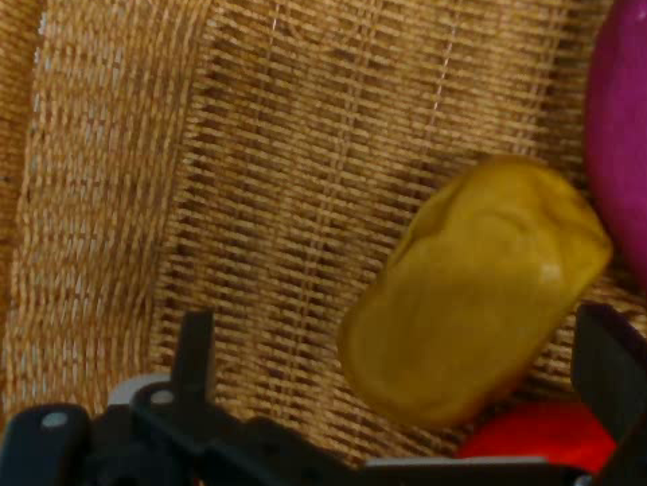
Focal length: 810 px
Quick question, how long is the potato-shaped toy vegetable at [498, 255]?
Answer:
3.5 inches
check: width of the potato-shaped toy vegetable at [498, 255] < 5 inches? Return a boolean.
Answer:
true
